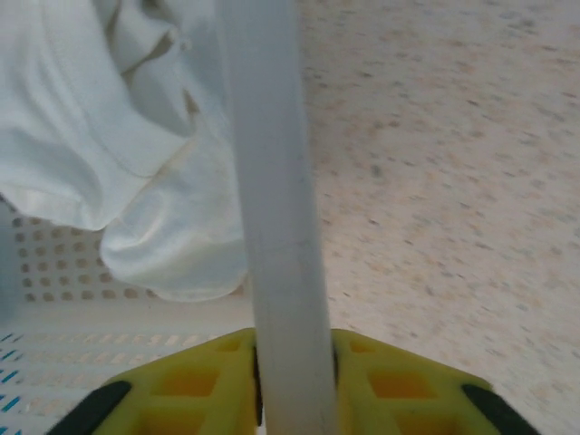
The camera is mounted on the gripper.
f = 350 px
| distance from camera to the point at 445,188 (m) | 0.15 |
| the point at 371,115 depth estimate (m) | 0.15 |
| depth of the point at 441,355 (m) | 0.15 |
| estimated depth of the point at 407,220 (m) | 0.15 |
